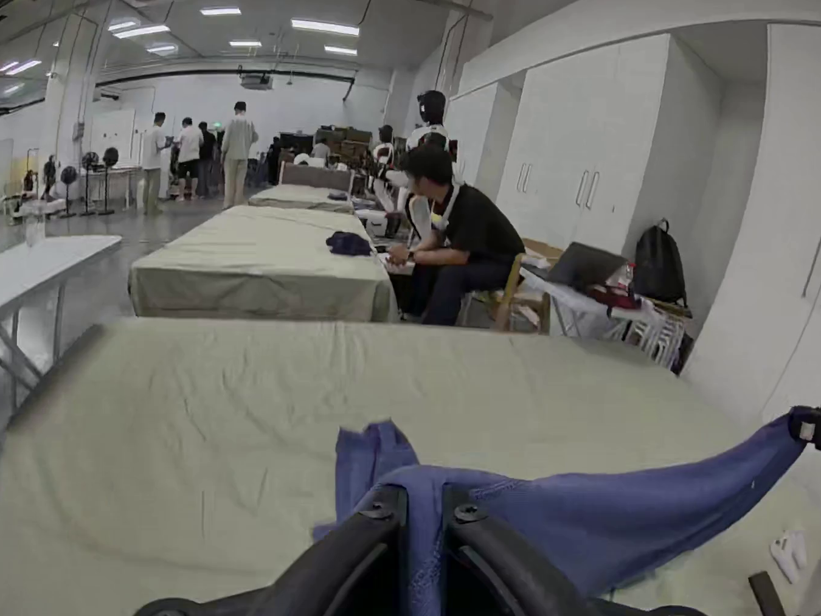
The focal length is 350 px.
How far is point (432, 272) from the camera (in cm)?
173.1
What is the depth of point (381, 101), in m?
6.222
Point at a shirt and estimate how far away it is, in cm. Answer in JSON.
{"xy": [477, 230], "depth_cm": 154.4}
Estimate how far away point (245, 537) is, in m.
0.362
